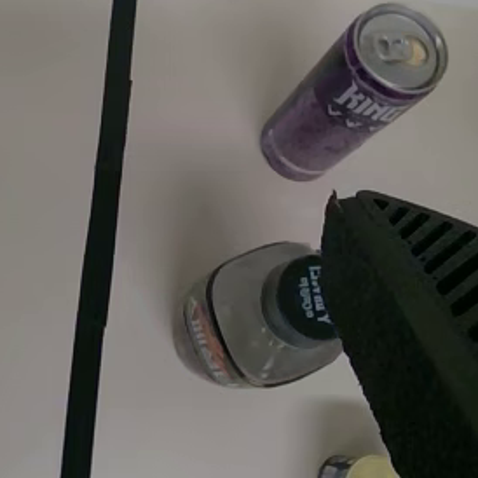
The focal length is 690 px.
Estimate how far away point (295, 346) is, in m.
0.30
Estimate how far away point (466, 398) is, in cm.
6.9
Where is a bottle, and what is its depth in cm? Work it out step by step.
Position in the image: (257, 320)
Endpoints: (237, 257), (269, 387)
Apparent size = √((269 − 237)² + (387 − 257)²) = 134 px
True size ≈ 6.5 cm
Distance from the camera = focal length × true size / apparent size = 690 × 6.5 / 134 = 33.5 cm
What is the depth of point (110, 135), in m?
0.49
